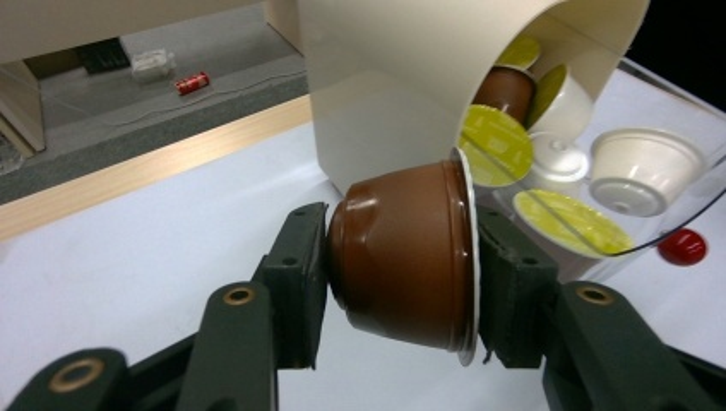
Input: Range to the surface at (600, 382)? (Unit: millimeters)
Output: 50 mm
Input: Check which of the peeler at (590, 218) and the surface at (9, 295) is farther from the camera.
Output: No peeler in view, so I can't say.
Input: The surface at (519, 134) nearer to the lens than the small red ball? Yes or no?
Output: no
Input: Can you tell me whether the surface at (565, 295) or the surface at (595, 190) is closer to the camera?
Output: the surface at (565, 295)
